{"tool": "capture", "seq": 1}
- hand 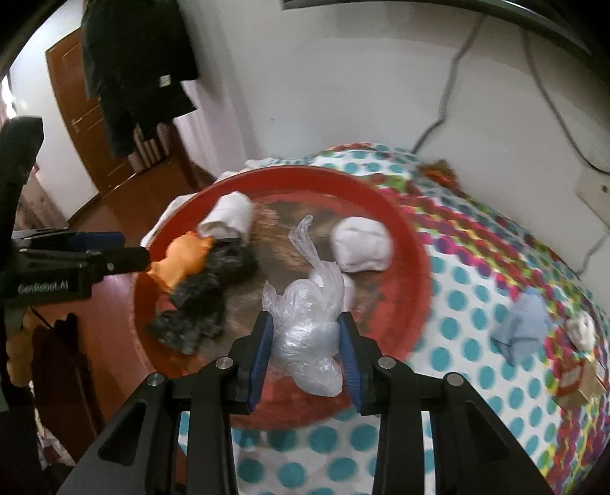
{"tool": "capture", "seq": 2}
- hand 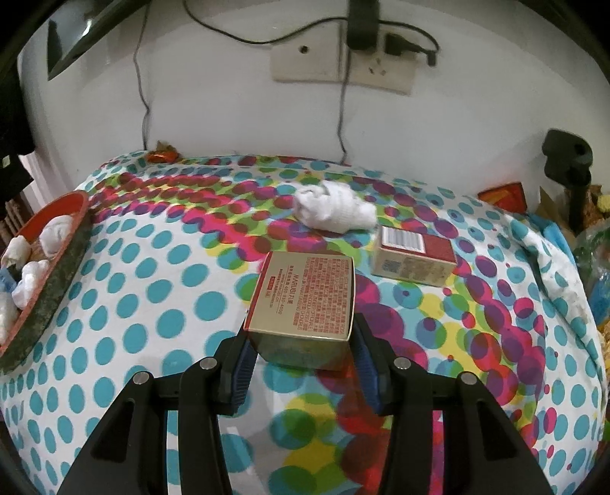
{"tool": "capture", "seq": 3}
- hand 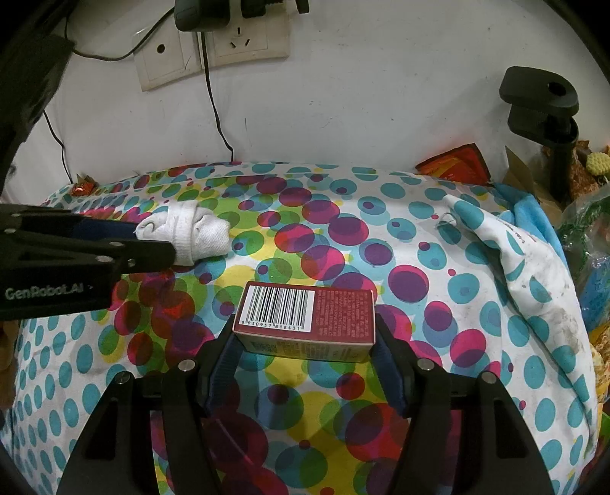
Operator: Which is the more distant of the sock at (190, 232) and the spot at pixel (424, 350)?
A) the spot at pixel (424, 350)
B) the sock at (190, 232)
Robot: B)
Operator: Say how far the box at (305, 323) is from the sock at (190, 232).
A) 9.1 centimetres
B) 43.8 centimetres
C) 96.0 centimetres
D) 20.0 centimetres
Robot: A)
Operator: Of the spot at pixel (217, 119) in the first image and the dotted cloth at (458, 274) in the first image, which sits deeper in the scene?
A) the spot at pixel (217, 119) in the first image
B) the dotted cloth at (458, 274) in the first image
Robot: A)
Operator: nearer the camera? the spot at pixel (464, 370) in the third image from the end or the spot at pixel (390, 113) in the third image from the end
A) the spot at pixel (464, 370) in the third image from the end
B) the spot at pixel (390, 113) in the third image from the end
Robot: A)
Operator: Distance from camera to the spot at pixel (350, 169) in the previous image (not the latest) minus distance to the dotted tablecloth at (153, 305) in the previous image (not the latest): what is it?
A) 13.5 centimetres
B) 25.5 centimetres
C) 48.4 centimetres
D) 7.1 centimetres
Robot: A)
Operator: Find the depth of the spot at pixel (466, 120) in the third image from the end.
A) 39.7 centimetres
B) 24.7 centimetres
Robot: B)
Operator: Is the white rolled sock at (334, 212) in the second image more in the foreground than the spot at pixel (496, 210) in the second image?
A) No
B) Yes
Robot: B)
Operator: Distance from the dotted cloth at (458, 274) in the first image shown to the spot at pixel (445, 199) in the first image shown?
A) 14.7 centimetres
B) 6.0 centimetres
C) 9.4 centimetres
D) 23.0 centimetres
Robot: A)
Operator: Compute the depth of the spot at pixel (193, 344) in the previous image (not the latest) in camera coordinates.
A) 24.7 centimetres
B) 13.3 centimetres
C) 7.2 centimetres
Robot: B)
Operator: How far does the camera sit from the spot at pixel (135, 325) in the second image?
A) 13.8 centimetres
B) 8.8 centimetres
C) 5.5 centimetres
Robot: A)
